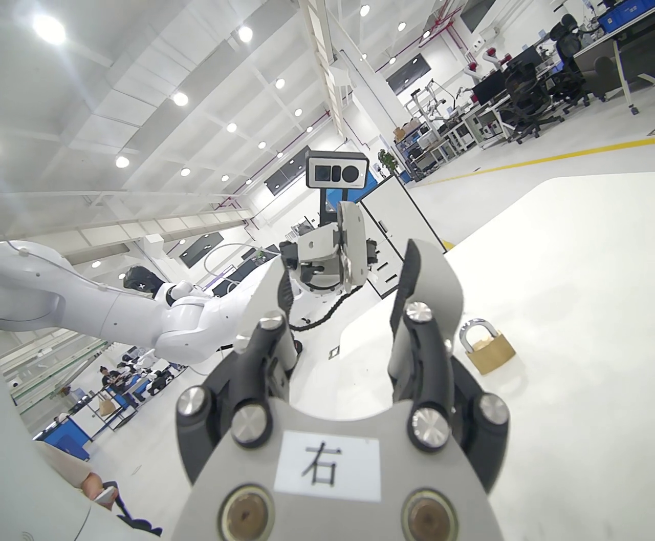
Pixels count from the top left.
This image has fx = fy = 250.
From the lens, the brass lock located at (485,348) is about 255 millimeters away.
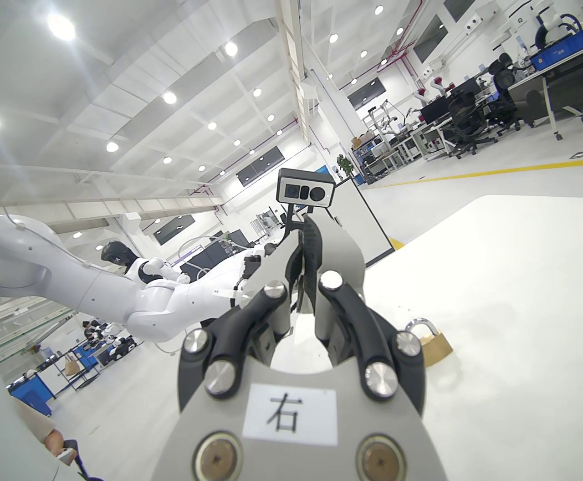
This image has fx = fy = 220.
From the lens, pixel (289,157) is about 6793 millimeters away.
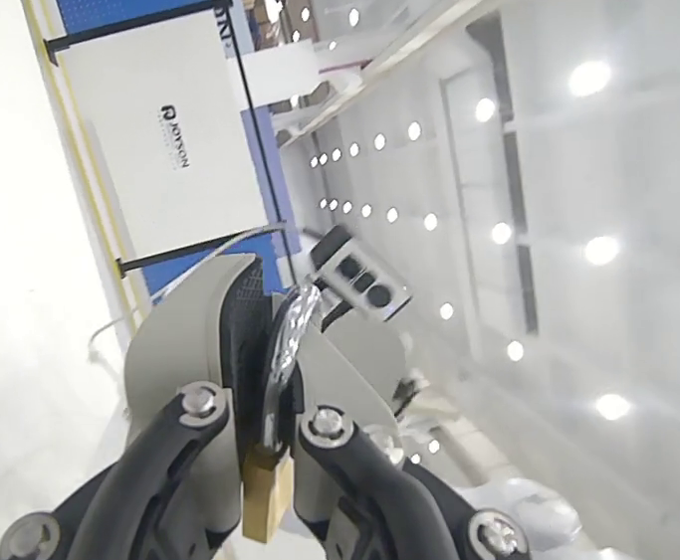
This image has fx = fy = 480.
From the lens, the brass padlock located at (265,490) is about 133 millimeters away.
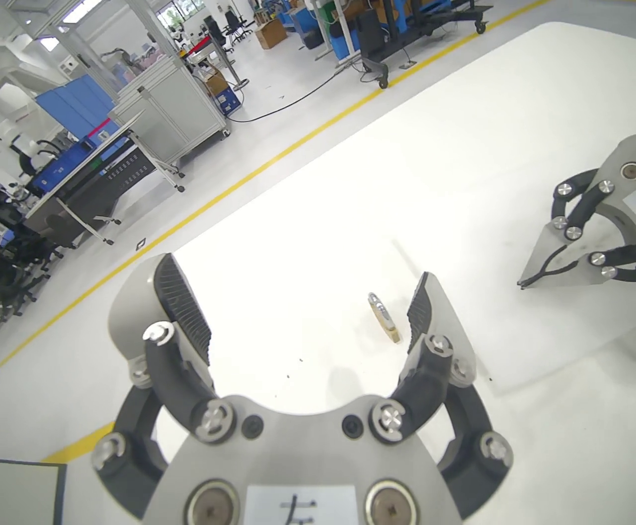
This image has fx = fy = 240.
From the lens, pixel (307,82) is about 2589 millimeters away.
